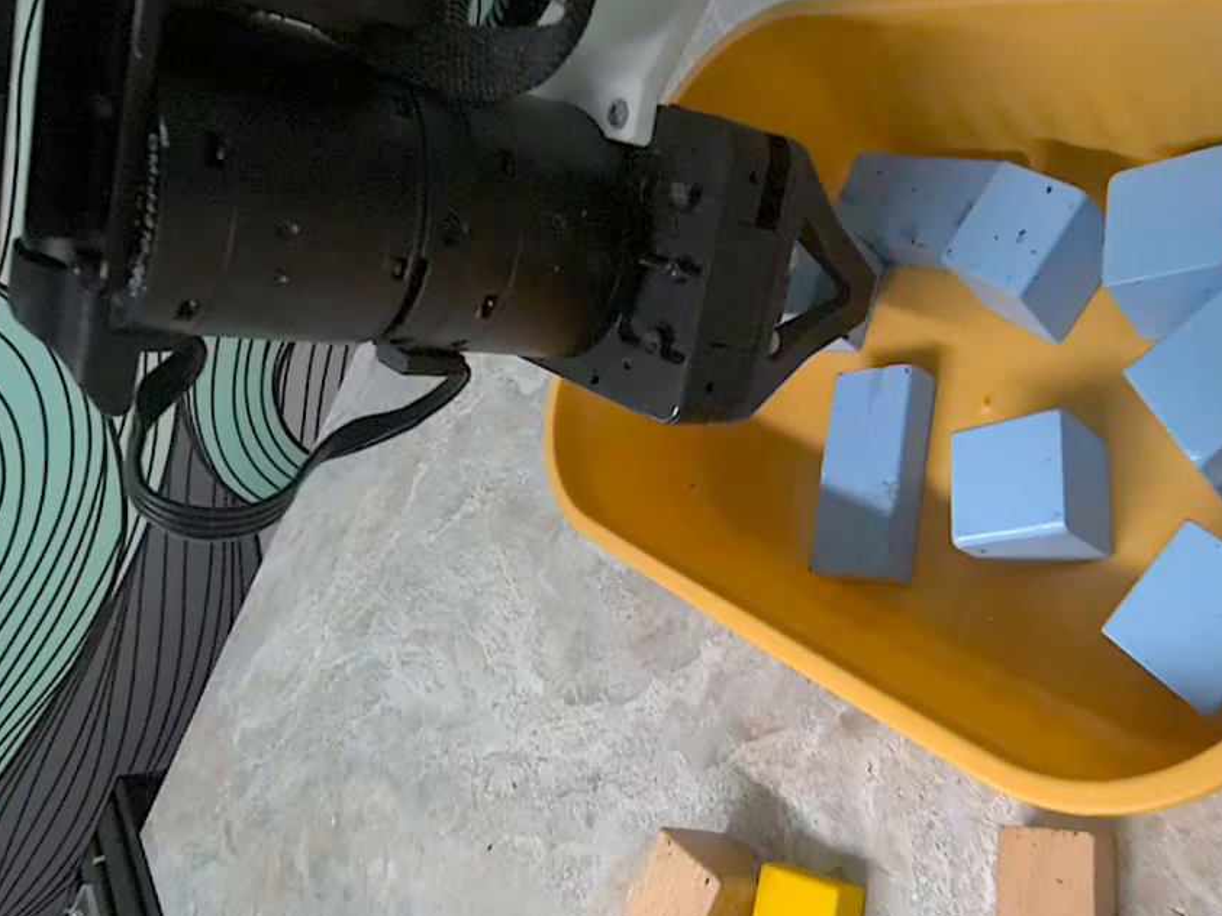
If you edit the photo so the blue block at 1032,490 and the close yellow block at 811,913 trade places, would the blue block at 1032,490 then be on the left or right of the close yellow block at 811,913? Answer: Left
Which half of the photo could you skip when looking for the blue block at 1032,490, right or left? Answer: Left
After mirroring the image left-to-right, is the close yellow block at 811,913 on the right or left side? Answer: Left
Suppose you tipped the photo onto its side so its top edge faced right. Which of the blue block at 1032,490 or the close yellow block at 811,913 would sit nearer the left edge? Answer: The close yellow block
